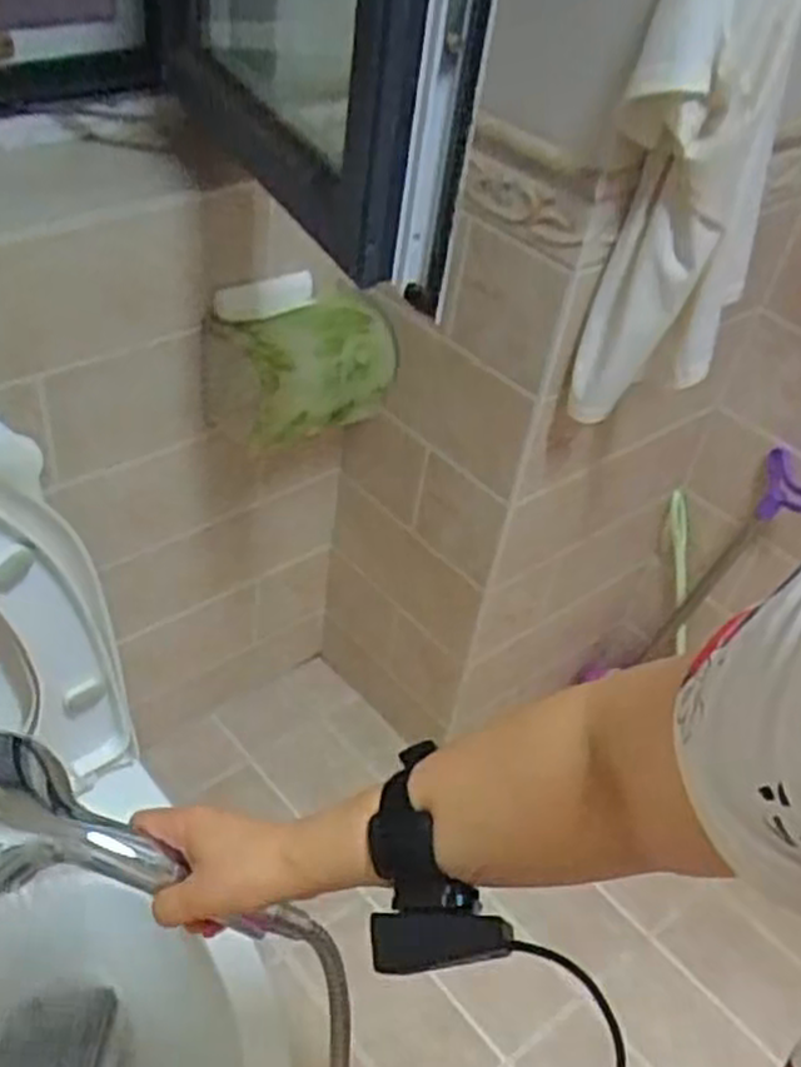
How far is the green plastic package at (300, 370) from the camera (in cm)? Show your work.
Opposite edges: (203, 359), (398, 359)
Actual size ~ 23.4 cm
Size in the image = 398 - 203 = 195 px
Focal length ~ 950 px
Distance from the camera = focal length * actual size / size in the image = 950 * 23.4 / 195 = 114.0 cm
